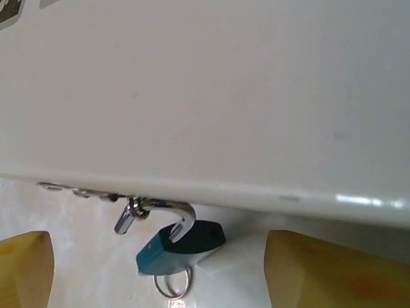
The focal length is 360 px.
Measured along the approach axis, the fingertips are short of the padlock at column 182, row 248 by 0.8 inches.
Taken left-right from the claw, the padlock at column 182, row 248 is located 0.3 inches right.
